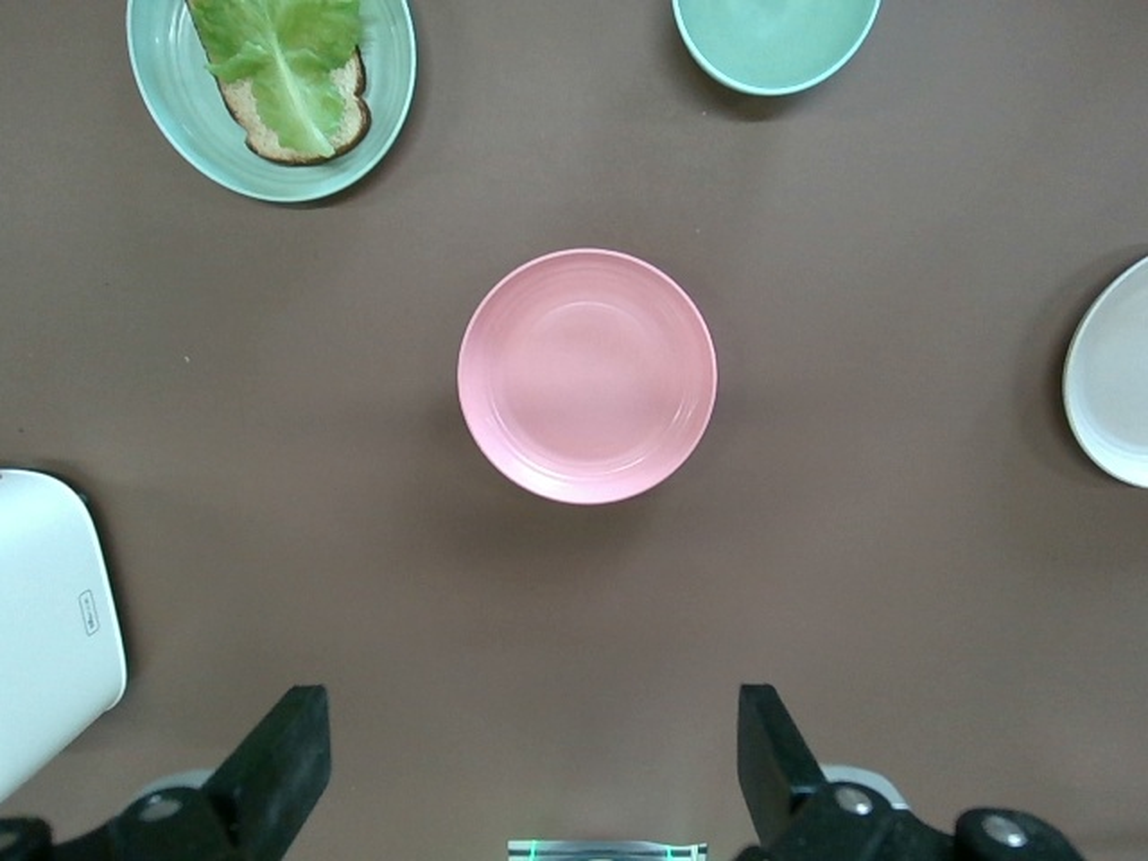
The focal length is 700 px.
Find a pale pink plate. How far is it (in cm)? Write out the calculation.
Position in the image: (587, 375)
Edge pixels: (458, 377), (716, 377)
Size in pixels = 716 − 458 = 258 px
Real size ≈ 19.7 cm
Distance = focal length × real size ÷ size in pixels = 700 × 19.7 ÷ 258 = 53.4 cm
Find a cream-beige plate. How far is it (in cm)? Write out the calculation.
Position in the image: (1116, 372)
Edge pixels: (1104, 287), (1104, 472)
Size in pixels = 472 − 287 = 185 px
Real size ≈ 14.6 cm
Distance = focal length × real size ÷ size in pixels = 700 × 14.6 ÷ 185 = 55.2 cm
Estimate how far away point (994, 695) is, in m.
0.624
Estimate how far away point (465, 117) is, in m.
0.509
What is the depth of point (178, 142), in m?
0.498
